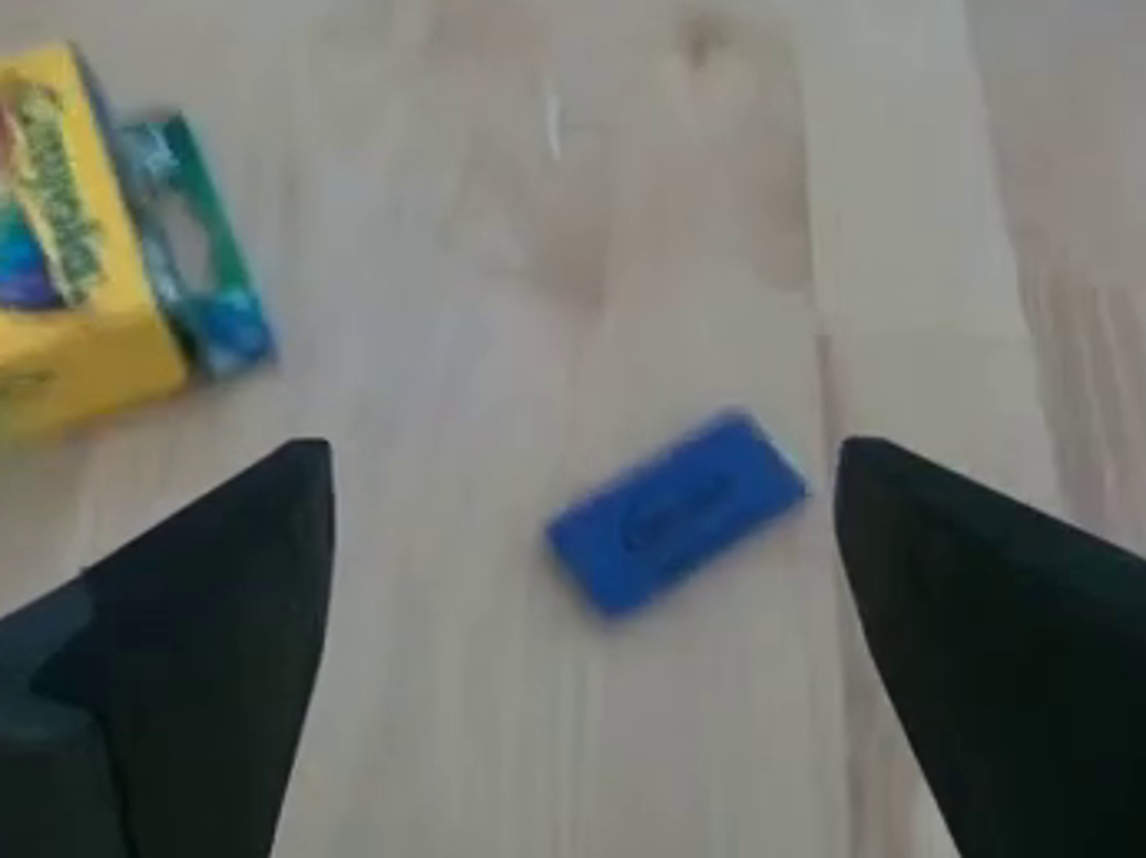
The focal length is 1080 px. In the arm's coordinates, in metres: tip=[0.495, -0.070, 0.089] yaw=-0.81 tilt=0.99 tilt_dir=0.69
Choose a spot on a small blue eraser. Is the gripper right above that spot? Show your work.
Small blue eraser: at (720, 482)
Spot straight below the gripper: (506, 724)
Offset right in the picture ≈ 0.041 m
Offset up in the picture ≈ 0.043 m
Picture right, in the arm's axes = (cos(yaw), sin(yaw)) = (cos(-0.81), sin(-0.81)) = (0.689, -0.724)
Picture up, in the arm's axes = (-sin(yaw), cos(yaw)) = (0.724, 0.689)
Move = offset right · picture right + offset up · picture up = 0.041 · (0.689, -0.724) + 0.043 · (0.724, 0.689) = (0.059, 0.000) m
Target = tip + move = (0.495, -0.070) + (0.059, 0.000) = (0.554, -0.070) m
Length of the move = √(0.059² + 0.000²) = 0.059 m
Lined up (within 0.02 m)? 0.059 ≥ 0.02, so no
